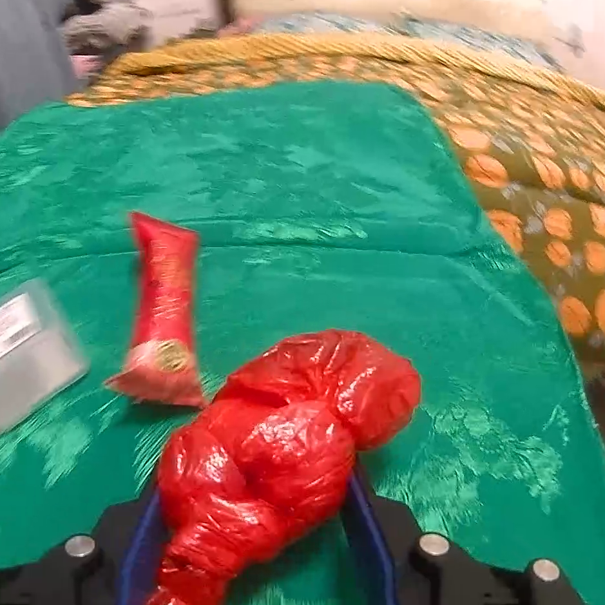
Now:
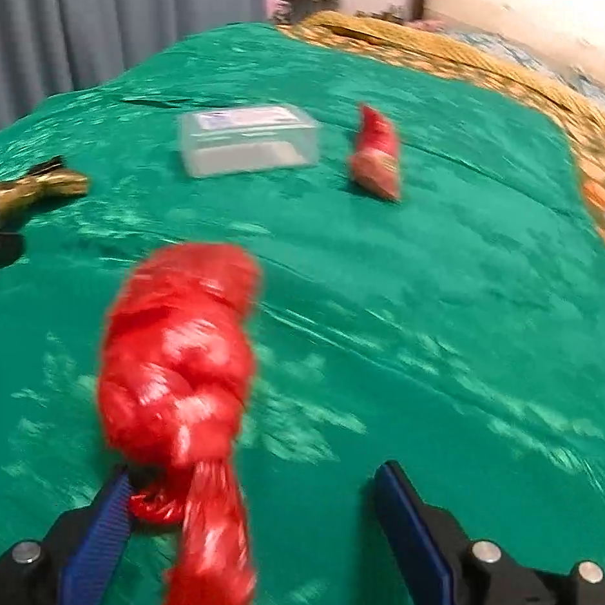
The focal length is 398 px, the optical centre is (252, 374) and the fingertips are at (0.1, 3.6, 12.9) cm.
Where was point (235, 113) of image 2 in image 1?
out of view
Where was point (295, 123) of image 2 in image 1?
[32, 336]
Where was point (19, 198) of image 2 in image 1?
out of view
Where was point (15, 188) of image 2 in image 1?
out of view
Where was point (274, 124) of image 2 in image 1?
[2, 354]
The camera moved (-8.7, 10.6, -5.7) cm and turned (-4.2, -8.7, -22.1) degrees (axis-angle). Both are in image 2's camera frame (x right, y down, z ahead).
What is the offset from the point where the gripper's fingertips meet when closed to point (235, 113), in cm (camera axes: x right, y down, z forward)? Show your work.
In image 1: out of view, so can't triangulate
Estimated depth: about 23.6 cm
Right of the camera: about -1.2 cm
Down from the camera: about -18.4 cm
Offset = (right, down, depth) - fingertips = (-1.2, -18.4, 23.6) - (0.1, 3.6, 12.9) = (-1.3, -22.0, 10.7) cm
Would the fingertips close on that exact spot? no
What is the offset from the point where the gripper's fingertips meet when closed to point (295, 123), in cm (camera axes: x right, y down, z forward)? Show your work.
In image 1: (32, 336)
Lens distortion: too large to triangulate
Estimated depth: about 22.4 cm
Right of the camera: about 2.8 cm
Down from the camera: about -16.6 cm
Offset = (right, down, depth) - fingertips = (2.8, -16.6, 22.4) - (0.1, 3.6, 12.9) = (2.7, -20.2, 9.5) cm
Would the fingertips close on that exact spot? no
